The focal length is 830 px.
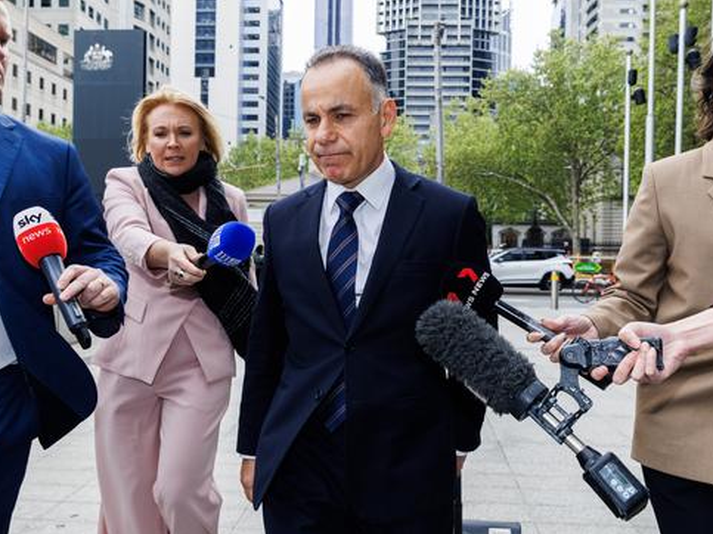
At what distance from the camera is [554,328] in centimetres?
225

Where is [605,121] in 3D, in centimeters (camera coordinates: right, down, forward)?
(1241, -724, 4120)

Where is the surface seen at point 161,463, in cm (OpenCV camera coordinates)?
(-80, 81, 339)

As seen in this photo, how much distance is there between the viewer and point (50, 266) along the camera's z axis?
2.10 meters

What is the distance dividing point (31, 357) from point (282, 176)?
7644cm

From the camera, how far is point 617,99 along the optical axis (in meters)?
41.1

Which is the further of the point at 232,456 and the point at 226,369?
the point at 232,456

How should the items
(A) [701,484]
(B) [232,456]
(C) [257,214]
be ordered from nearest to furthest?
(A) [701,484] → (B) [232,456] → (C) [257,214]

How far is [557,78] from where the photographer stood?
41.5m

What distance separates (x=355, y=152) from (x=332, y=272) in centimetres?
36

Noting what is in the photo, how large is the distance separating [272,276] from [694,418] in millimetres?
1292

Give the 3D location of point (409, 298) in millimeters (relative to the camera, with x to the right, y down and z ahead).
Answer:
(152, 91, 2370)

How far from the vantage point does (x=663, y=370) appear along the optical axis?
1.87 metres

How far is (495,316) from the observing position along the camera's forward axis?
2389 millimetres

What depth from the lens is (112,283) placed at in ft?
7.48

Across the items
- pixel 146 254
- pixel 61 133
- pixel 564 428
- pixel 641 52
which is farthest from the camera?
pixel 61 133

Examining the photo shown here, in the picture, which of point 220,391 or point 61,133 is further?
point 61,133

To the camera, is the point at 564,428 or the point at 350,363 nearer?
the point at 564,428

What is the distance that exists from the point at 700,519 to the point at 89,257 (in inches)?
75.7

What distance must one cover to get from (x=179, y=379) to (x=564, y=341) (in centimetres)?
193

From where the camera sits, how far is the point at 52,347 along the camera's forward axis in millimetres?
2331

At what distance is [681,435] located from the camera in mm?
2260

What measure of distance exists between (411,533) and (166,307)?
1612 millimetres
